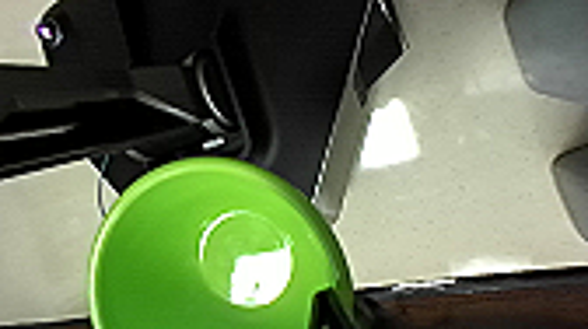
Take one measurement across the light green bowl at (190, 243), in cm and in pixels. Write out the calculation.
Real size ~ 12.8 cm
Edge pixels: (96, 243), (337, 243)
Size in the image = 337 - 96 = 241 px
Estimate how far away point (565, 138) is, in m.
0.632
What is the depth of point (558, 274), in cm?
69.9
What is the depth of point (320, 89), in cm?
43.3
